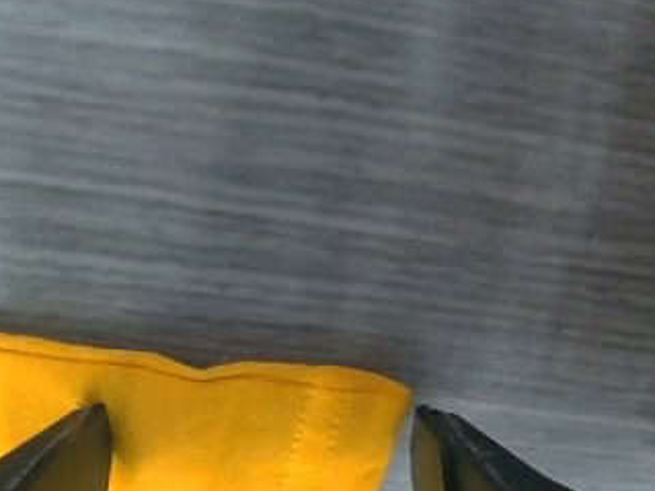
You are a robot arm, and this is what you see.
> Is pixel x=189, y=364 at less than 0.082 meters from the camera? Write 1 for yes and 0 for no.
0
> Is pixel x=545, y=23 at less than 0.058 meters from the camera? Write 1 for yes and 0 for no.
0
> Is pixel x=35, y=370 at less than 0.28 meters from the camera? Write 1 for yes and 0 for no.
1
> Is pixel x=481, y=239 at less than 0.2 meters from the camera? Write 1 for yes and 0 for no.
1
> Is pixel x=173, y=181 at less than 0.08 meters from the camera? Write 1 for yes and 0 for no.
0
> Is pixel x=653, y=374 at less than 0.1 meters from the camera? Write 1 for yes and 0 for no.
0
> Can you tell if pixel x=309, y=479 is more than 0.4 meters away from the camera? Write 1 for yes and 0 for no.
0
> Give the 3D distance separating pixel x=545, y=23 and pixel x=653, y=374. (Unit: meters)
Roughly 0.073 meters
